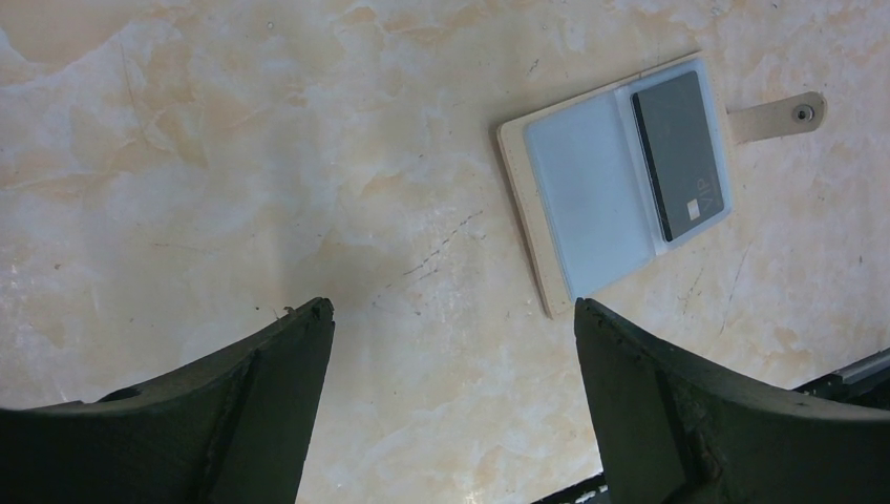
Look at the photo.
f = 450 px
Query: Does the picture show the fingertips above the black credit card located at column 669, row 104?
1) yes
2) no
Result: 2
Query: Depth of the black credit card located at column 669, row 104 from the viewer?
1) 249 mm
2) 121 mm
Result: 1
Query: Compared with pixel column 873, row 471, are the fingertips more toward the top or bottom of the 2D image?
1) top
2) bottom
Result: 1
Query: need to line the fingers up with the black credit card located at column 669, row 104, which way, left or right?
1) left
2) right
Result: 2
